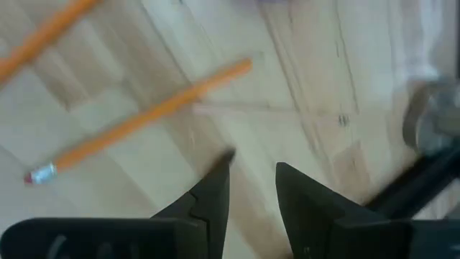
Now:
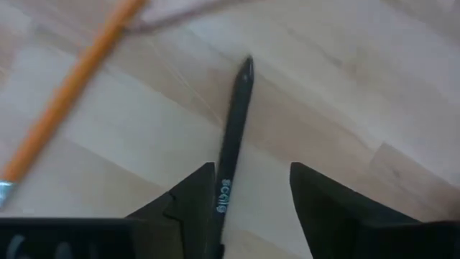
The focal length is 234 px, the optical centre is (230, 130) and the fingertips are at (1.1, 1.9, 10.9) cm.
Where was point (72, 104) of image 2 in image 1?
[122, 135]
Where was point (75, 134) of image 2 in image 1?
[115, 154]
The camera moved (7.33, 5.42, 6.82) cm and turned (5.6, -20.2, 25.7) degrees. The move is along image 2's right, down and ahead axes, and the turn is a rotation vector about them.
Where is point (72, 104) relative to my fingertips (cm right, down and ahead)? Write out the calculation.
In image 1: (122, 135)
Lens distortion: small
With the camera's turn undone = (122, 135) rotated by (-5.6, 20.2, -25.7) degrees = (224, 182)
Parallax in x = 224 - 72 = 152 px
Pixels from centre = 224 - 230 = -6 px
Depth = (focal length * move right - pixels from centre * move ahead) / parallax = (234 * 7.33 - (-6) * 6.82) / 152 = (1715.22 - (-40.92)) / 152 = 1756.14 / 152 = 11.6 cm
Right of the camera = (x - centre x) * depth / focal length = (72 - 230) * 11.6 / 234 = -7.8 cm
Down from the camera = (y - centre y) * depth / focal length = (104 - 130) * 11.6 / 234 = -1.3 cm
Offset = (right, down, depth) - fingertips = (-7.8, -1.3, 11.6) - (1.1, 1.9, 10.9) = (-8.9, -3.2, 0.7) cm
Is that point where the fingertips would close? no
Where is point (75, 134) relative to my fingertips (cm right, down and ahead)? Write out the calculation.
In image 1: (115, 154)
Lens distortion: small
With the camera's turn undone = (115, 154) rotated by (-5.6, 20.2, -25.7) degrees = (226, 201)
Parallax in x = 226 - 75 = 151 px
Pixels from centre = 226 - 230 = -4 px
Depth = (focal length * move right - pixels from centre * move ahead) / parallax = (234 * 7.33 - (-4) * 6.82) / 151 = (1715.22 - (-27.28)) / 151 = 1742.5 / 151 = 11.5 cm
Right of the camera = (x - centre x) * depth / focal length = (75 - 230) * 11.5 / 234 = -7.6 cm
Down from the camera = (y - centre y) * depth / focal length = (134 - 130) * 11.5 / 234 = 0.2 cm
Offset = (right, down, depth) - fingertips = (-7.6, 0.2, 11.5) - (1.1, 1.9, 10.9) = (-8.7, -1.7, 0.6) cm
Is that point where the fingertips would close? no
